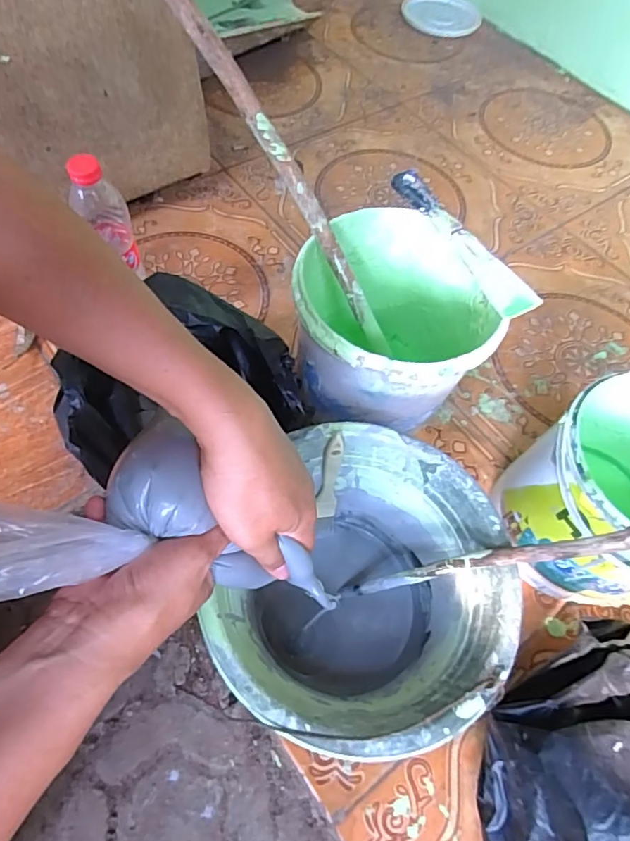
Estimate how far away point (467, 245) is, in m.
0.52
